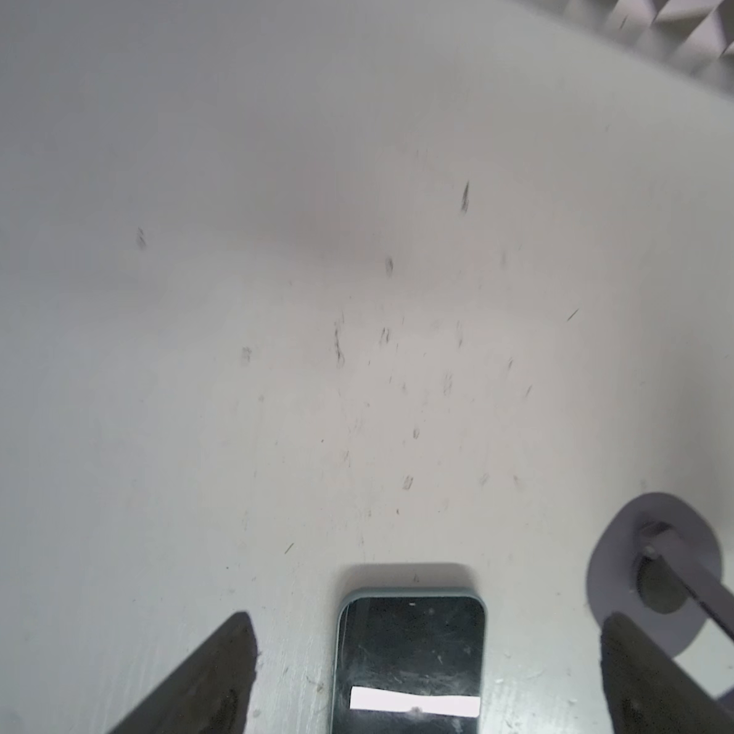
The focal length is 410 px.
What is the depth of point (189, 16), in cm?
18.4
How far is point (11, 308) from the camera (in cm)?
16.9
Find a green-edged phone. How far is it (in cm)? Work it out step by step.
Position in the image: (411, 660)
Endpoints: (334, 661), (482, 661)
Apparent size = 482 − 334 = 148 px
True size ≈ 7.1 cm
Distance from the camera = focal length × true size ÷ apparent size = 410 × 7.1 ÷ 148 = 19.7 cm
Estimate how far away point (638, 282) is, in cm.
23.0
